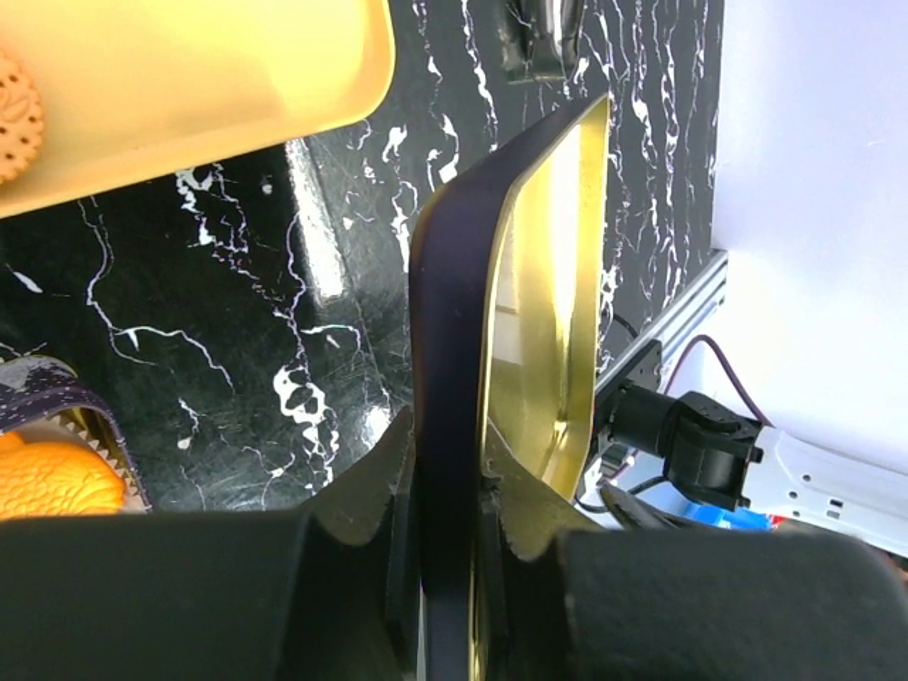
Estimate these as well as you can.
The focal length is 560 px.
fingertip distance (the orange tray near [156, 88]) ... 6.9 inches
the tan cookie distance along gripper axis ... 3.5 inches
gripper lateral delta to the tan cookie ... left by 5.4 inches
